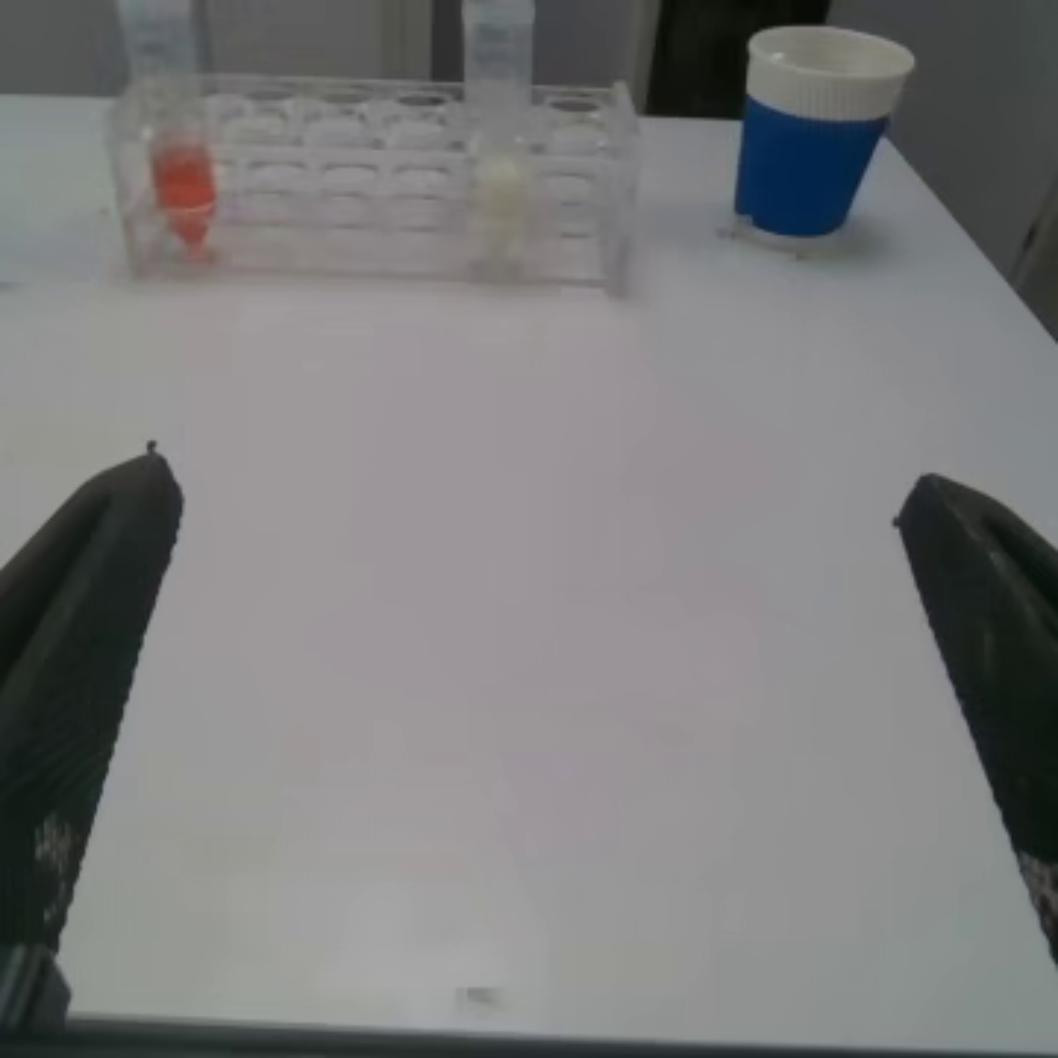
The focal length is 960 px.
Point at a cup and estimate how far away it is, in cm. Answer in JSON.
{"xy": [830, 72], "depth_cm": 47.2}
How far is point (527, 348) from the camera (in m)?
0.418
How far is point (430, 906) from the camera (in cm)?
23.2
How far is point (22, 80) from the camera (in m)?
1.319
